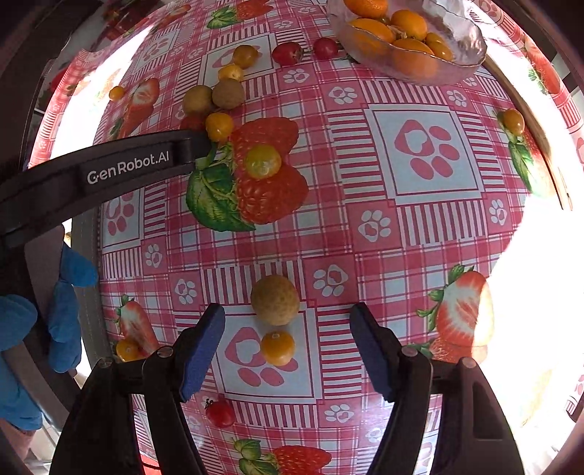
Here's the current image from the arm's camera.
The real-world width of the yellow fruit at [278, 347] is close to 2 cm.
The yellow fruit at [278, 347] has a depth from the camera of 12 cm.
